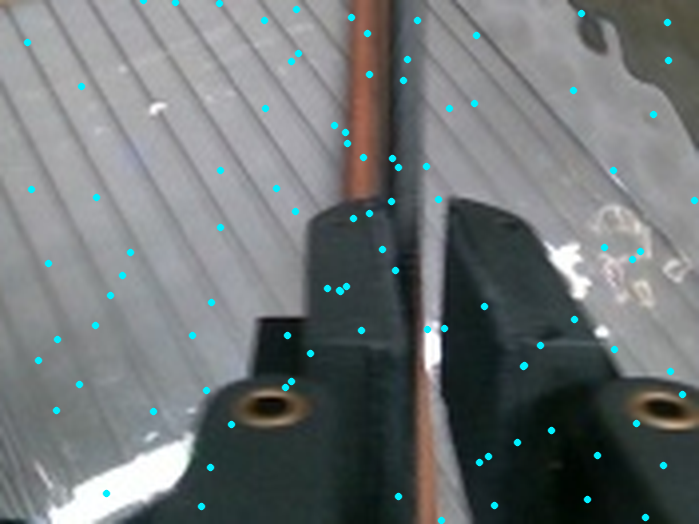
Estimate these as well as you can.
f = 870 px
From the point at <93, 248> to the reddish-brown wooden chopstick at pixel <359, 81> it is 78 millimeters.
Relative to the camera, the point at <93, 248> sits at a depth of 193 millimeters.
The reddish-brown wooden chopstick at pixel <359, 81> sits 219 millimeters from the camera.
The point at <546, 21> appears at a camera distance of 212 millimeters.
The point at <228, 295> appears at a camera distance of 190 millimeters.
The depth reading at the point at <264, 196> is 203 millimeters.
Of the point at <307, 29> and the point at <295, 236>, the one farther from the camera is the point at <307, 29>.
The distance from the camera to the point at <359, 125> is 211 millimeters.
